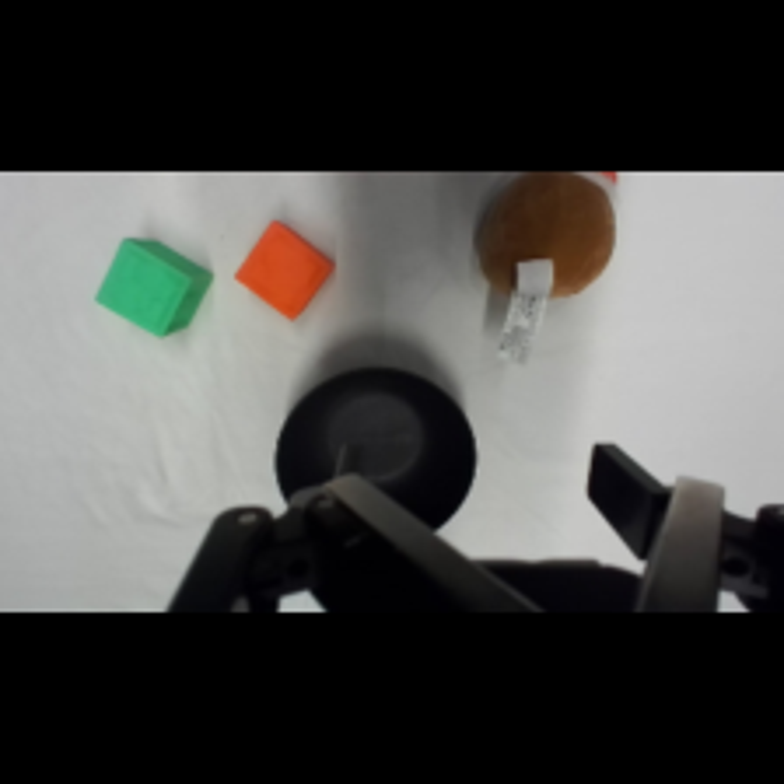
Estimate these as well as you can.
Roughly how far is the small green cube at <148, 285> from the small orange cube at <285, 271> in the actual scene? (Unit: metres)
0.106 metres.
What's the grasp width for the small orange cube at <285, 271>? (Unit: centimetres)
5.2 centimetres.
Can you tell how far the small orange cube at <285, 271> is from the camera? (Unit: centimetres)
33.0 centimetres.
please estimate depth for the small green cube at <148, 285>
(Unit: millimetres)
328 millimetres.
